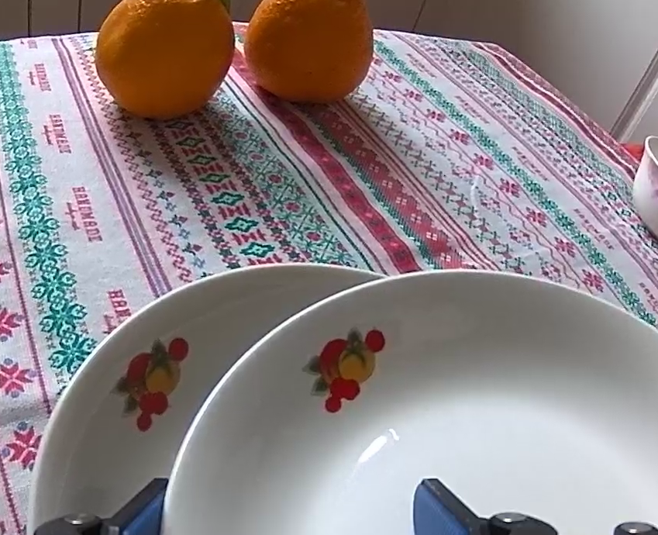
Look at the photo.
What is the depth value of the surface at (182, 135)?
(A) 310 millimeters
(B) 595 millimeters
A
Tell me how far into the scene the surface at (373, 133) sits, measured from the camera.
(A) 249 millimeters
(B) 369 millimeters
B
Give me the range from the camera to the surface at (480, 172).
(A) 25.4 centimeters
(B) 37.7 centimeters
B
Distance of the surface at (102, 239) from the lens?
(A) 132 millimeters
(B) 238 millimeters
B
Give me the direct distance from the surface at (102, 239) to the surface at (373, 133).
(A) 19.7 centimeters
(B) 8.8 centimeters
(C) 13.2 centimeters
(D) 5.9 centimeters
A
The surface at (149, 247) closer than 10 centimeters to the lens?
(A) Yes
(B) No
B
